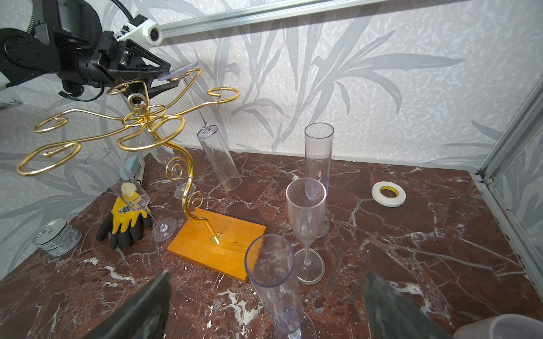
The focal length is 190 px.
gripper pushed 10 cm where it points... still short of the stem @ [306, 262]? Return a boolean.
True
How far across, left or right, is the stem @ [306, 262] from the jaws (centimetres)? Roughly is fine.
Right: 8 cm
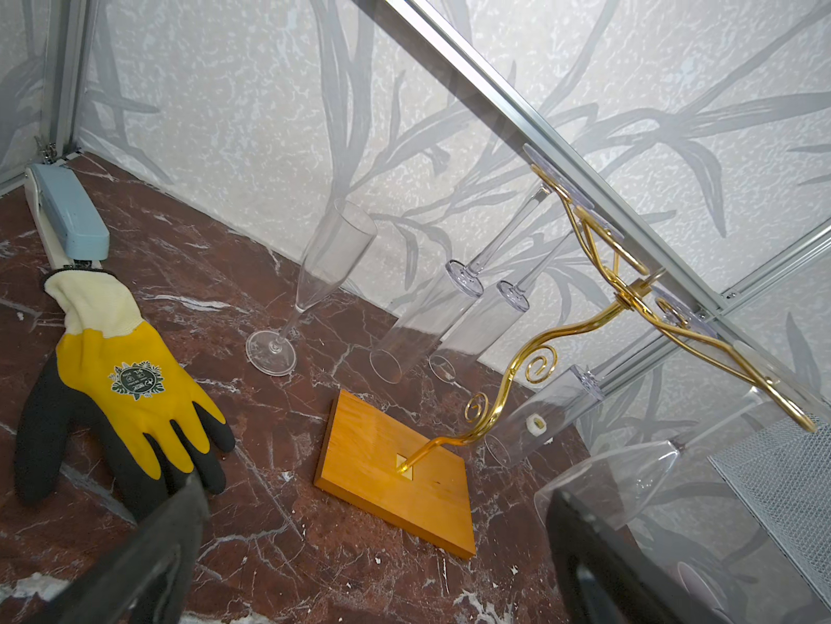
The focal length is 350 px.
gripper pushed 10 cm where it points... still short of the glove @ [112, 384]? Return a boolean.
True
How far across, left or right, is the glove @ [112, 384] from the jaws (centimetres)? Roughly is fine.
Left: 21 cm
